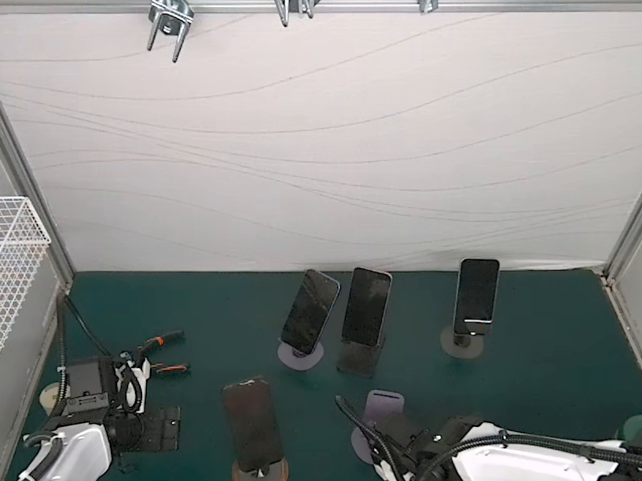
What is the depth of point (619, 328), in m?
1.16
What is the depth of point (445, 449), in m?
0.65
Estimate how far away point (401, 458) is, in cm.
73.0
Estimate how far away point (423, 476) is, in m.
0.65
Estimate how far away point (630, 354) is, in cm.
111.9
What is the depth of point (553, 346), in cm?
112.5
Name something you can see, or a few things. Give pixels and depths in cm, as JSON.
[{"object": "black phone", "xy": [306, 319], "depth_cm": 129.7}, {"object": "black phone", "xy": [478, 284], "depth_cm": 105.3}, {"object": "black phone", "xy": [365, 312], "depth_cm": 104.0}, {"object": "purple stand", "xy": [293, 358], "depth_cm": 110.6}, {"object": "grey stand", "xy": [459, 345], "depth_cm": 112.9}, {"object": "black stand", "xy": [358, 359], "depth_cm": 111.1}]
